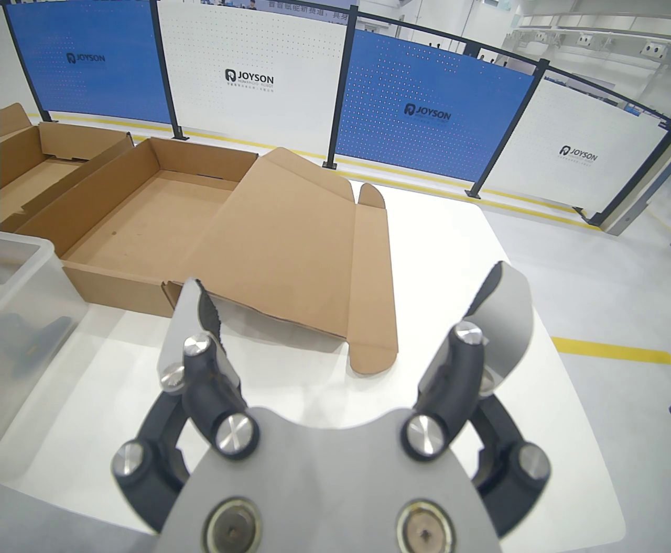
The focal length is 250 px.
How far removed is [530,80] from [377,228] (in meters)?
2.345

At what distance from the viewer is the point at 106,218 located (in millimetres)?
382

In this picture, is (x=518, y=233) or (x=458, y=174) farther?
(x=458, y=174)

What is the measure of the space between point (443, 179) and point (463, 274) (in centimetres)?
239.2

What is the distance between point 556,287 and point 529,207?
114.4cm

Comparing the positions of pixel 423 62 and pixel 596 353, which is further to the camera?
pixel 423 62

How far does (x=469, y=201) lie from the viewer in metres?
2.340

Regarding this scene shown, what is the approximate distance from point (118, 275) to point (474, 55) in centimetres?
257.9

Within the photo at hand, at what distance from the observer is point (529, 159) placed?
218.2 cm

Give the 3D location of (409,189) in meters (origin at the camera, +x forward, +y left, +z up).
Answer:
(2.294, -0.691, 0.698)

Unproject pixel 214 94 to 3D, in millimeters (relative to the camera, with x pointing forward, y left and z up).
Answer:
(2103, 1032, 1486)

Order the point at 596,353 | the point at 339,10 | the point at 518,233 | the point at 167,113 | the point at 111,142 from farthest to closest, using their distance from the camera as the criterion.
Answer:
the point at 167,113, the point at 518,233, the point at 339,10, the point at 596,353, the point at 111,142

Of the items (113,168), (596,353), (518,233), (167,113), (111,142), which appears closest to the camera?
(113,168)

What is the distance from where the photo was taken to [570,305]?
1544mm

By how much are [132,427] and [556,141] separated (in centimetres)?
303.5

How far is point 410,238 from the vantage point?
0.470 meters

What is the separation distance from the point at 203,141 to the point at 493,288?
9.299 ft

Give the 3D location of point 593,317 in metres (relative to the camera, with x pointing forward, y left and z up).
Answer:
(1.498, -1.655, -0.326)

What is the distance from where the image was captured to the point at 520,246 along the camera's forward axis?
1.907 metres

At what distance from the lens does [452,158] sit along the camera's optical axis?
7.534ft

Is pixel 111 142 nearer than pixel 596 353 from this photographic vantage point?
Yes

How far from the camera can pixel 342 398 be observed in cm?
26.4

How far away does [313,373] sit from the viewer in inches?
10.88
